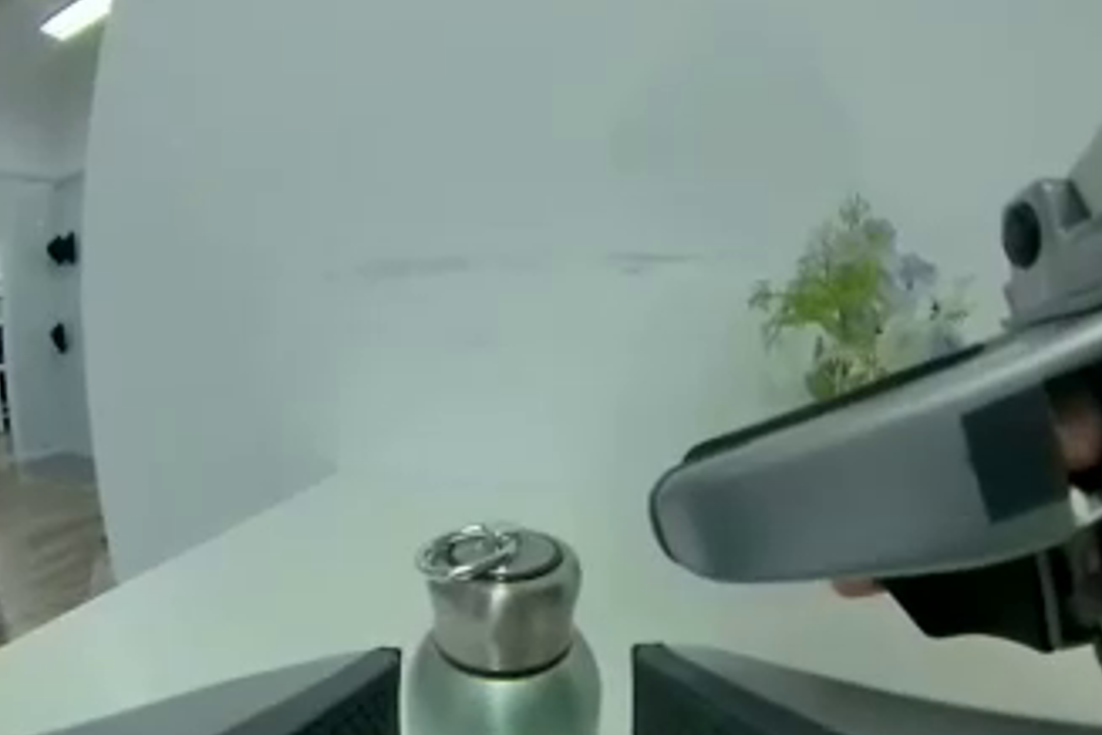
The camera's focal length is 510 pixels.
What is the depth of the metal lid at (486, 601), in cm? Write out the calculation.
True size ≈ 4.5 cm
Edges: (429, 601), (577, 601)
Apparent size = 577 − 429 = 148 px
Distance from the camera = focal length × true size / apparent size = 510 × 4.5 / 148 = 15.5 cm
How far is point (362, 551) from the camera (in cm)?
48.2
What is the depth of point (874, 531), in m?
0.072
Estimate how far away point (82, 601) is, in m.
1.571
